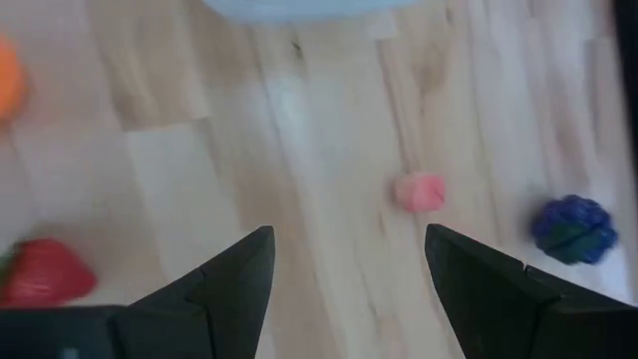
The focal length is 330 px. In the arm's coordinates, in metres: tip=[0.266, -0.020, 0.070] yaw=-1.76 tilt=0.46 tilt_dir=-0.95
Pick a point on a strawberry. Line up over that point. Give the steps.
Strawberry: pixel (50, 278)
Where the gripper would land: (291, 209)
Gap right in the image ~ -0.109 m
Gap up in the image ~ -0.022 m
Image right, in the arm's axes = (cos(yaw), sin(yaw)) = (cos(-1.76), sin(-1.76)) = (-0.188, -0.982)
Image up, in the arm's axes = (-sin(yaw), cos(yaw)) = (0.982, -0.188)
Move = gap right * image right + gap up * image up = -0.109 * (-0.188, -0.982) + (-0.022) * (0.982, -0.188) = (-0.001, 0.111) m
Target = tip + move = (0.266, -0.020) + (-0.001, 0.111) = (0.265, 0.091) m
Distance to move = sqrt((-0.001)**2 + 0.111**2) = 0.111 m
Already lined up (within 0.02 m)? 0.111 >= 0.02, so no
